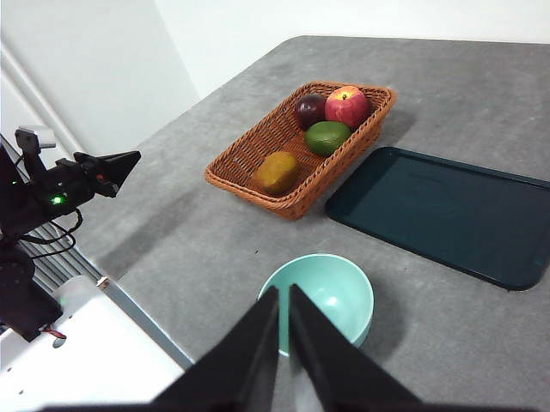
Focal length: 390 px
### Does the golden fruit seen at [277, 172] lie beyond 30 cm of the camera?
Yes.

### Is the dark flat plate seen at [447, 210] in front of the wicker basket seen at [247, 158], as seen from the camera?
Yes.

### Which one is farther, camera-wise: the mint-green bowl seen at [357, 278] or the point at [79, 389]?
point at [79, 389]

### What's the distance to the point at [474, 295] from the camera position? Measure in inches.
15.8

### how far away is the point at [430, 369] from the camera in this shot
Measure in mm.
364

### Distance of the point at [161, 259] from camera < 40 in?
Yes.

